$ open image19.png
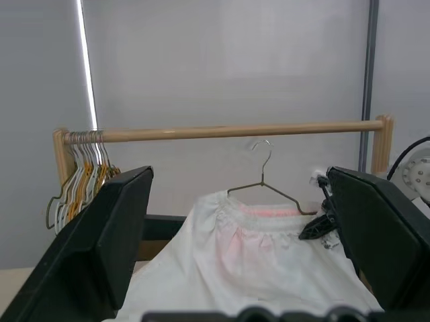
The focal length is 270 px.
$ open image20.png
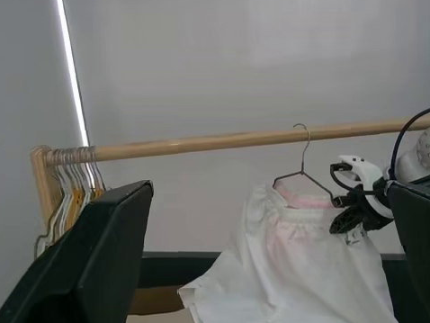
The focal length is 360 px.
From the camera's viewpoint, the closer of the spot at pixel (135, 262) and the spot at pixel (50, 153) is the spot at pixel (135, 262).
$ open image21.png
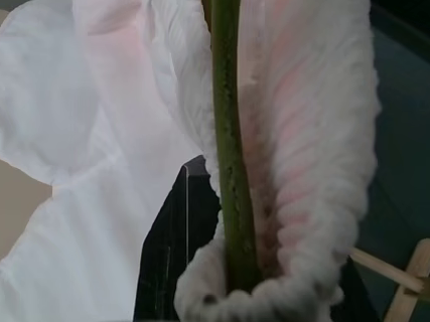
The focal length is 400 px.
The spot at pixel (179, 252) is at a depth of 0.070 m.
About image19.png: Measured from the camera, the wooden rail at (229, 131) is 0.630 m away.
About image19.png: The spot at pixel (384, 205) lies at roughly 0.073 m from the camera.
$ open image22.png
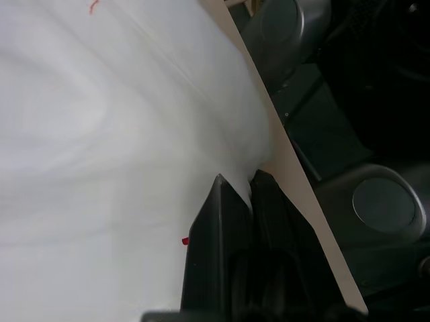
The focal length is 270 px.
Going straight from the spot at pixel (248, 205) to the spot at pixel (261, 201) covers 0.004 m.
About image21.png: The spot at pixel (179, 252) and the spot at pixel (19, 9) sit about 0.256 m from each other.
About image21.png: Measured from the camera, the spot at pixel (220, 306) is 0.067 m away.
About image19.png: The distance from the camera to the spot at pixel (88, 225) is 0.066 m.
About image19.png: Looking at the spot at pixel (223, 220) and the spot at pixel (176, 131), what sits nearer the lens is the spot at pixel (223, 220).
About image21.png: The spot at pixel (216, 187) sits 0.072 m from the camera.
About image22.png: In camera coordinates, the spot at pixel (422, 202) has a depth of 0.253 m.
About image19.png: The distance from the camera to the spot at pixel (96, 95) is 1.068 m.
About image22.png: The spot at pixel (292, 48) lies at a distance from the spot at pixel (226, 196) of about 0.311 m.
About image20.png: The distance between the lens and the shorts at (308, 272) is 0.614 m.
